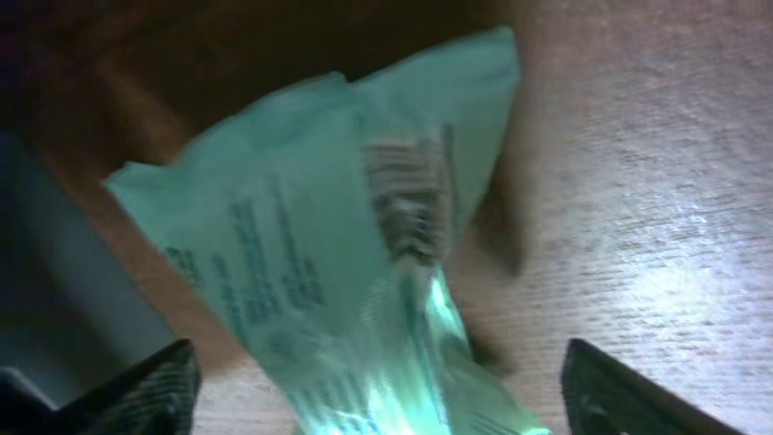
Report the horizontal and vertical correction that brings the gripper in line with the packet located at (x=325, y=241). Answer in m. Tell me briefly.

Just 0.009 m to the left and 0.040 m up.

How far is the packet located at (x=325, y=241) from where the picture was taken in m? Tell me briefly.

Roughly 0.067 m from the viewpoint.

